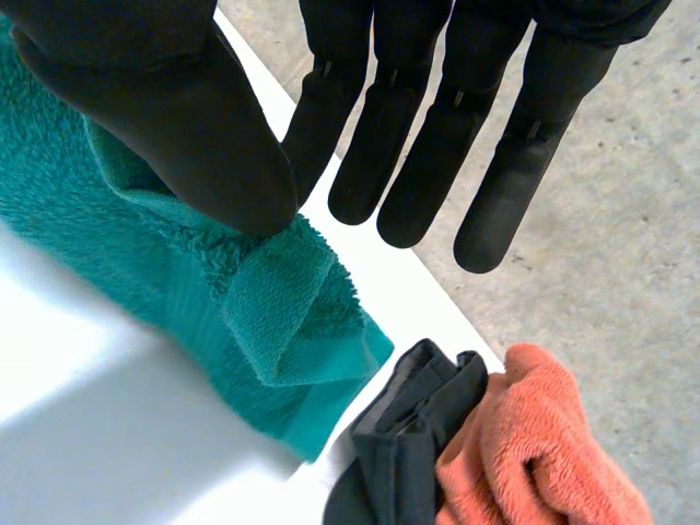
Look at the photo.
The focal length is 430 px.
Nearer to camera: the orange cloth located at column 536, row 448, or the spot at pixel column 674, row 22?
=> orange cloth located at column 536, row 448
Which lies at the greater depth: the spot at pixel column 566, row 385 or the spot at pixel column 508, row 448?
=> spot at pixel column 566, row 385
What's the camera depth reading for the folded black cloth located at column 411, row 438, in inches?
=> 8.7
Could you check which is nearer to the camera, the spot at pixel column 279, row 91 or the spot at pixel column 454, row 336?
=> spot at pixel column 454, row 336
